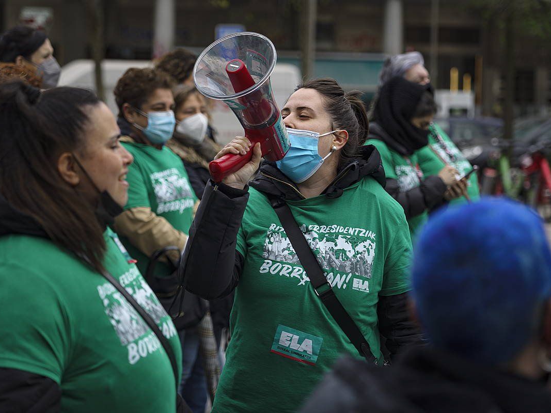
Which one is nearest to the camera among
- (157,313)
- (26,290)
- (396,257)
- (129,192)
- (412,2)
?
(26,290)

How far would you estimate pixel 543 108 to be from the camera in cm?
3615

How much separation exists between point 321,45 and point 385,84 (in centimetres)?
3132

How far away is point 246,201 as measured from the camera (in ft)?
8.72

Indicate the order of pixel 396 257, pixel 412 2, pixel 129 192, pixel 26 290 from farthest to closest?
pixel 412 2 > pixel 129 192 > pixel 396 257 > pixel 26 290

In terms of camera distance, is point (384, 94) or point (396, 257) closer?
point (396, 257)

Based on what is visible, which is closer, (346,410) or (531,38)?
(346,410)

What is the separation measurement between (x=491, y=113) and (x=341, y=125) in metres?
32.8

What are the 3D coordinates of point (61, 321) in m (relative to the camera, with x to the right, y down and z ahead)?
(-0.52, 0.28, 1.91)

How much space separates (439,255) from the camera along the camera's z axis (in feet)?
4.52

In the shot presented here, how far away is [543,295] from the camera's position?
1365 mm

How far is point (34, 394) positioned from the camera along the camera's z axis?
1818 mm

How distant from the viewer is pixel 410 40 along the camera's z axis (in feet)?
120

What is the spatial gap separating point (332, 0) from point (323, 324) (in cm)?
3308

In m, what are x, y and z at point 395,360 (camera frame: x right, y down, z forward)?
(0.45, 0.58, 3.01)

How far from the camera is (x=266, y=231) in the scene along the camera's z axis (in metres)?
2.89

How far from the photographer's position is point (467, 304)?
135 centimetres

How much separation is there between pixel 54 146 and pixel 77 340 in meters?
0.51

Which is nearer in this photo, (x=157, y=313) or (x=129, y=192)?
(x=157, y=313)

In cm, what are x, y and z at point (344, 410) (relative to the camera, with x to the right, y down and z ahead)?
(12, 35, 137)

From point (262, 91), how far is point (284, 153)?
0.33m

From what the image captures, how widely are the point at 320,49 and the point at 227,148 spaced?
34.0 metres

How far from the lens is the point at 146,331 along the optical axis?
215 centimetres
